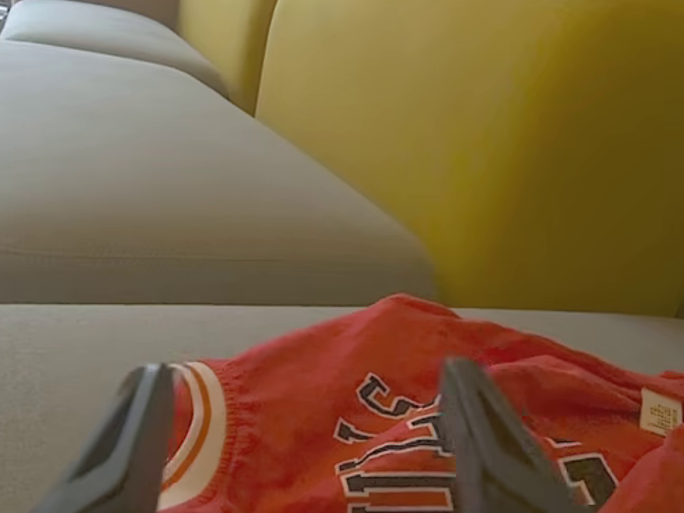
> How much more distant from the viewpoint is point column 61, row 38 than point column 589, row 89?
approx. 34.8 inches
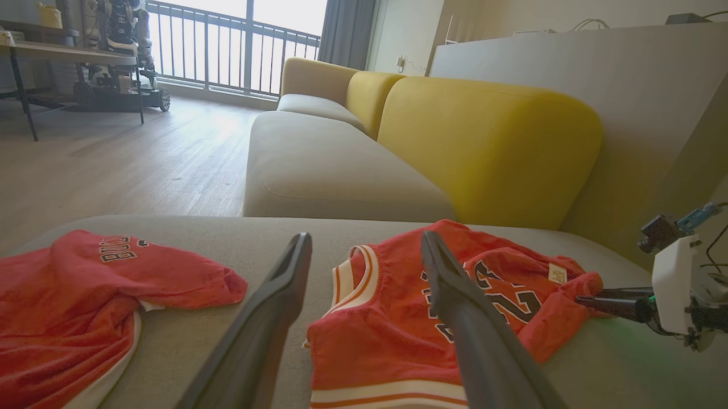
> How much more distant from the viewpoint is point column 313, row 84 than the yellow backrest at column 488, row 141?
approx. 66.0 inches
